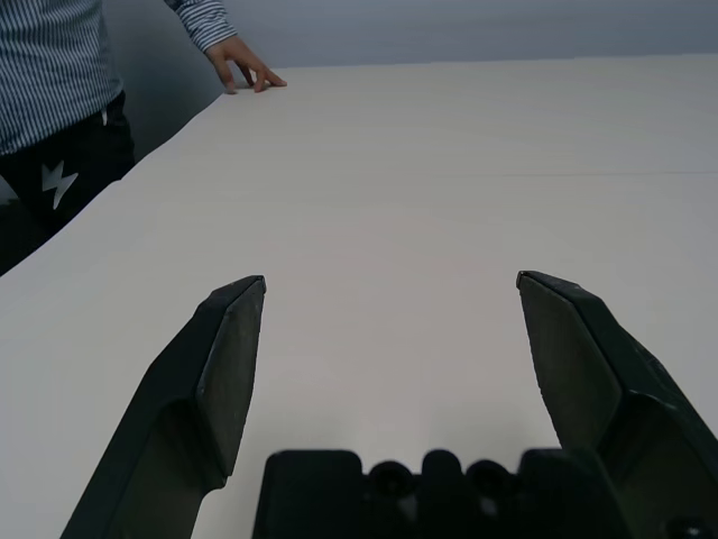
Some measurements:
Query: Does the gap between the lens and the point at column 546, row 365 exceed 230 millimeters? Format: JSON
Result: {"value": false}
Query: Find the distance between the point at column 433, row 465 and the camera. Use mm. Format: JSON
Result: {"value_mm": 61}
Query: Determine whether the point at column 619, row 400 is positioned at a distance of less than 33 millimeters from the camera. Format: JSON
Result: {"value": false}
Query: i need the depth for the point at column 201, row 320
Use mm. Format: JSON
Result: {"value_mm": 98}
Query: depth from camera for the point at column 592, row 412
Use mm. Format: JSON
Result: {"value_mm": 85}
Query: Please tell me the depth of the point at column 127, row 454 as seen from the camera. Use mm. Format: JSON
Result: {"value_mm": 67}
Query: The point at column 201, row 320 to the point at column 670, row 411, how far? Use mm. Format: JSON
Result: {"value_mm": 90}
